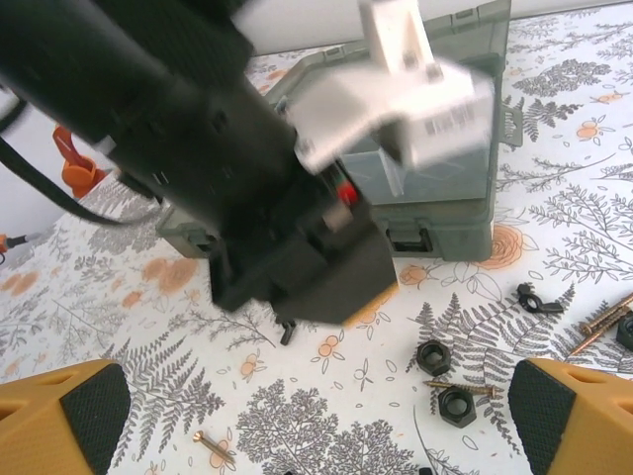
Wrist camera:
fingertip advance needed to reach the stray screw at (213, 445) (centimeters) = 9.7
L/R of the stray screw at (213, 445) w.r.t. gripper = left
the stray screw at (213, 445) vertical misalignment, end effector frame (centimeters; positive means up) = -16.1
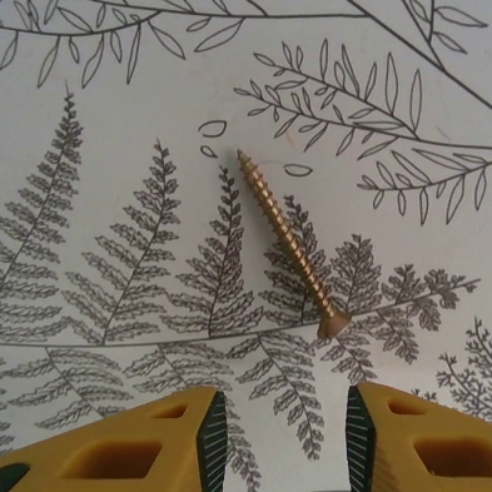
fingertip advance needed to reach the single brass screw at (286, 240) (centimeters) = 1.2
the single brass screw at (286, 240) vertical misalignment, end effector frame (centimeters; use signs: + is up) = 3.0
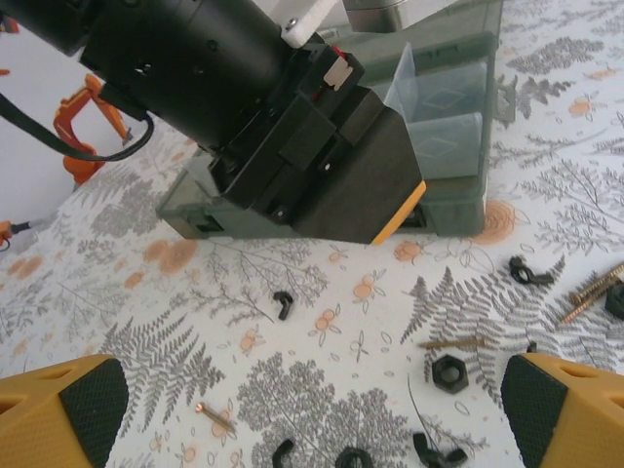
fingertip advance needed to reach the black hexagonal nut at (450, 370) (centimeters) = 8.9
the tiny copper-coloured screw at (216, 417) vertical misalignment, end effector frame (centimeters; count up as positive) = -15.3
